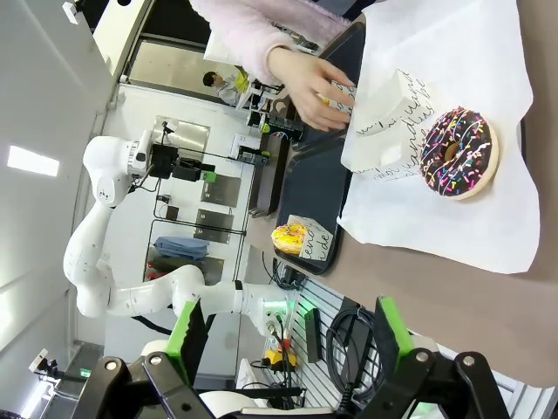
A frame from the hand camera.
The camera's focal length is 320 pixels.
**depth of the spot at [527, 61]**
about 8.6 inches

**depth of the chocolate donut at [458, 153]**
about 10.3 inches

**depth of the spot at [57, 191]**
about 110.5 inches

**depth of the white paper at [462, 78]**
about 11.6 inches

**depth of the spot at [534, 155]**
about 8.6 inches

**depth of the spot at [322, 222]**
about 24.3 inches

